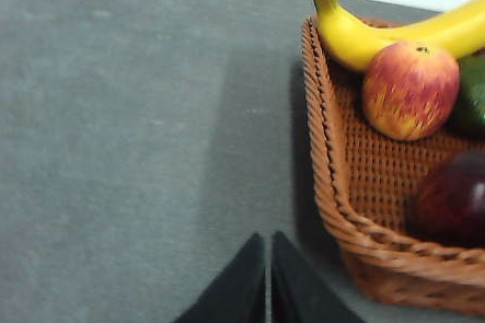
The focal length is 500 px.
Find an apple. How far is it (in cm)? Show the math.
Position in the image: (411, 89)
Edge pixels: (400, 141), (419, 43)
Size in the image = √((419 − 400)² + (141 − 43)²) = 100 px
Physical size ≈ 7.4 cm
Distance from the camera = focal length × physical size ÷ size in the image = 500 × 7.4 ÷ 100 = 37.0 cm
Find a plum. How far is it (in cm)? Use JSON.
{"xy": [478, 200], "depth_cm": 25.3}
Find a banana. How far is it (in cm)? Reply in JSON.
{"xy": [425, 29], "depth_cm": 41.9}
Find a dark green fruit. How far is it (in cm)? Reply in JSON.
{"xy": [482, 94], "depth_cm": 37.8}
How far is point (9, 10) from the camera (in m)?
0.49
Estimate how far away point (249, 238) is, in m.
0.29
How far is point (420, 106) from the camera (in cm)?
35.4
